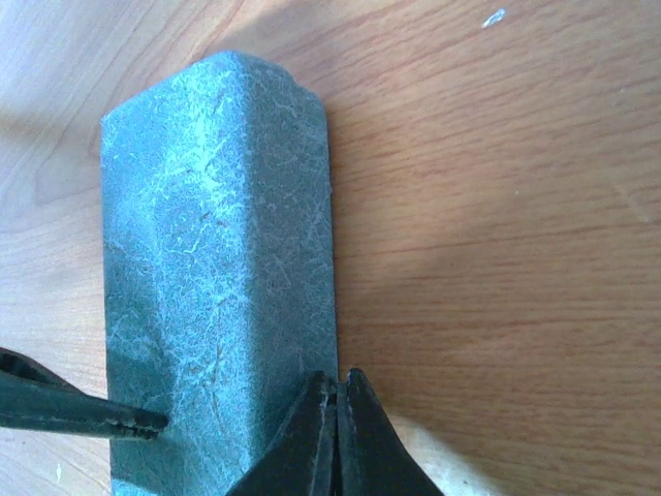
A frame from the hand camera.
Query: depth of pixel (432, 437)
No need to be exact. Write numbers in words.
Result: Nine centimetres.
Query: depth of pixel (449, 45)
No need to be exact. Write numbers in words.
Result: Nine centimetres.
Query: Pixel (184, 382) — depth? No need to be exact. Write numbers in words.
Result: Nine centimetres.
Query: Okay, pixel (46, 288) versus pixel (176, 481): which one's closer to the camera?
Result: Pixel (176, 481).
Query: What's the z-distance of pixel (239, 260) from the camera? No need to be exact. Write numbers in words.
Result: Eight centimetres.
